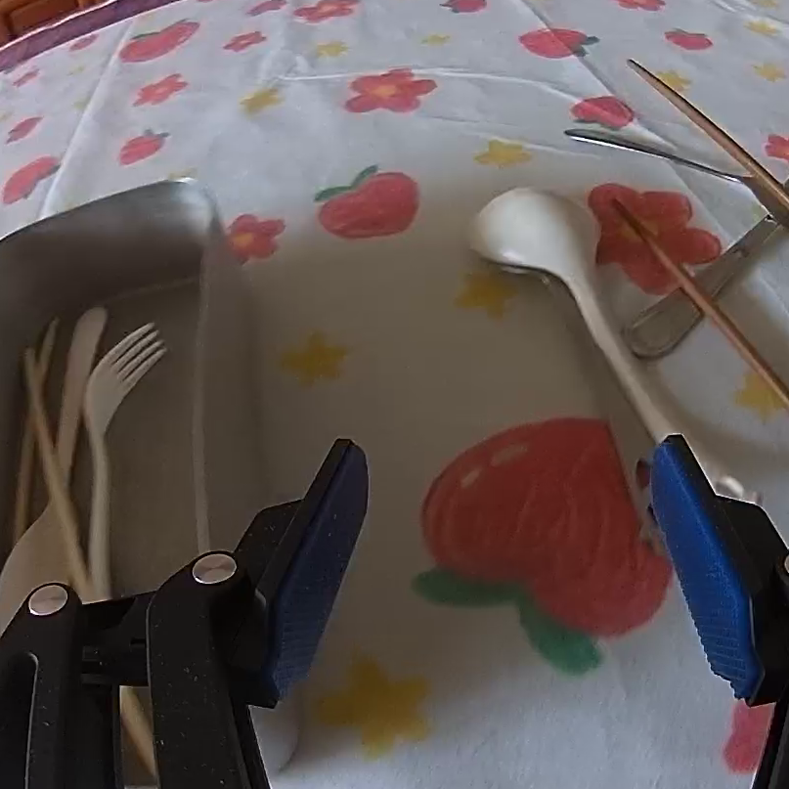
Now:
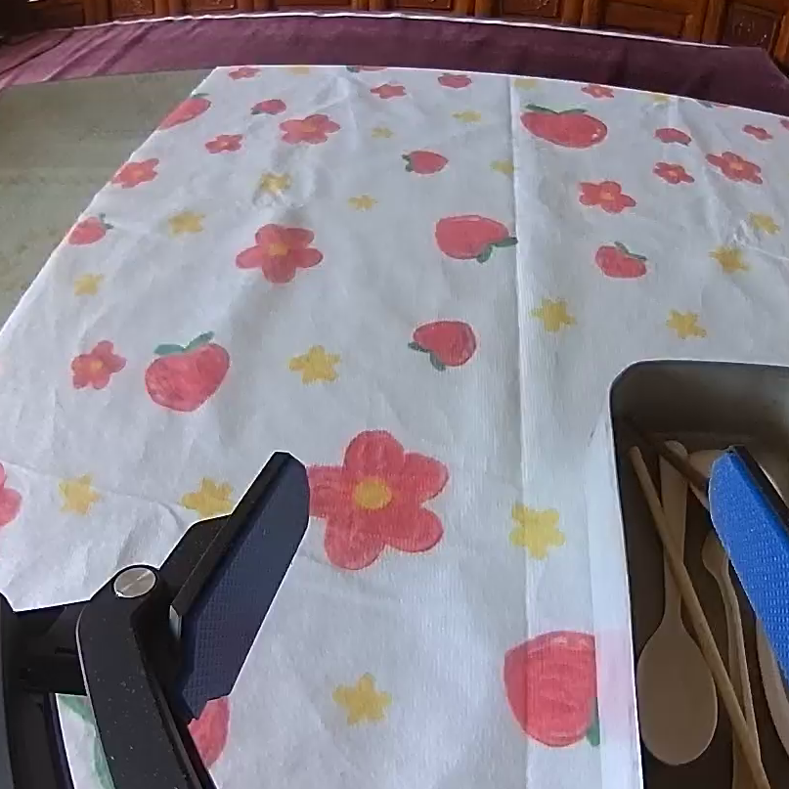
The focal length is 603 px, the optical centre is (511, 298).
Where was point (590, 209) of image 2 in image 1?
[138, 109]
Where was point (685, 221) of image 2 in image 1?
[233, 81]
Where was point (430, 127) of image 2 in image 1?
[43, 94]
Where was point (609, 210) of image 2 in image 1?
[156, 102]
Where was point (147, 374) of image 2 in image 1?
out of view
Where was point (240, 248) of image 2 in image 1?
out of view
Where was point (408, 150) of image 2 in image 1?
[16, 123]
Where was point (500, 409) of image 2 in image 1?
out of view
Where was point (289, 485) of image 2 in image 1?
on the gripper
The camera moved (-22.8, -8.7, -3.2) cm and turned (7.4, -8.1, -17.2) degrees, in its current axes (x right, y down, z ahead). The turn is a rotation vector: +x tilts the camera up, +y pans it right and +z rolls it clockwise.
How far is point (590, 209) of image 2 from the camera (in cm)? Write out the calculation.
Same point in image 1: (138, 109)
Lens distortion: too large to triangulate
Depth ~ 43.9 cm
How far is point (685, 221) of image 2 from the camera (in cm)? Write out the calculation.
Same point in image 1: (233, 81)
Lens distortion: too large to triangulate
Depth ~ 44.4 cm
